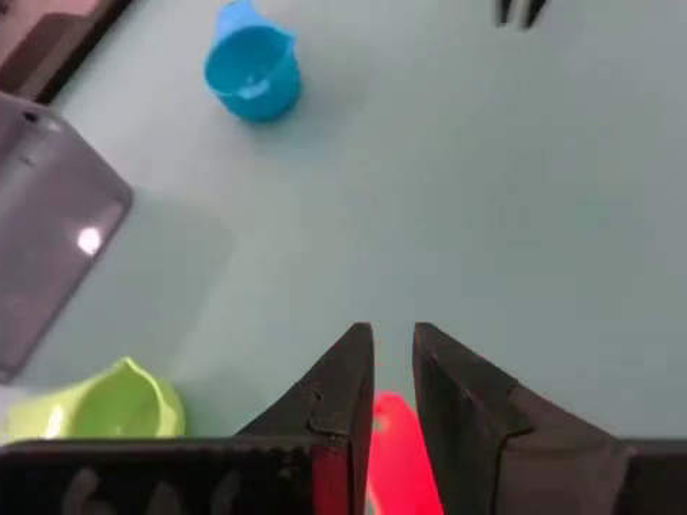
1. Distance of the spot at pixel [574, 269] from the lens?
25.3 cm
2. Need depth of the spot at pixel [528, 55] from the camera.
32.0 cm
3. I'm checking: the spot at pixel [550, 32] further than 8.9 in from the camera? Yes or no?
yes
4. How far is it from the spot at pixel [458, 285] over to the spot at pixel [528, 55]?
17.7 cm
